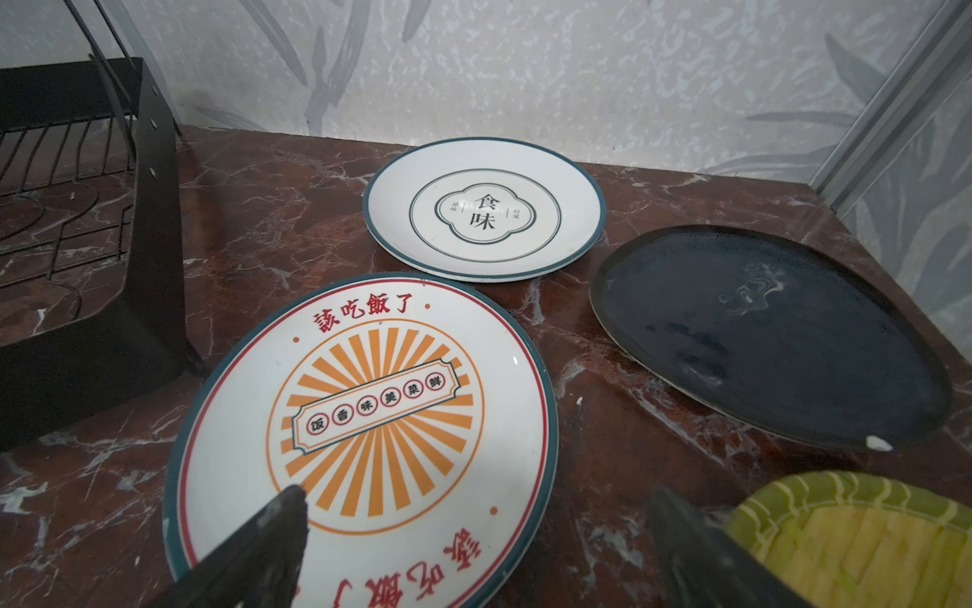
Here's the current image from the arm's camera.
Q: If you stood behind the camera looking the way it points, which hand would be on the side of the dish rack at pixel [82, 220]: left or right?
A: left
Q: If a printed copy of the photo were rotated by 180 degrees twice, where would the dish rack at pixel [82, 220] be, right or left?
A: left
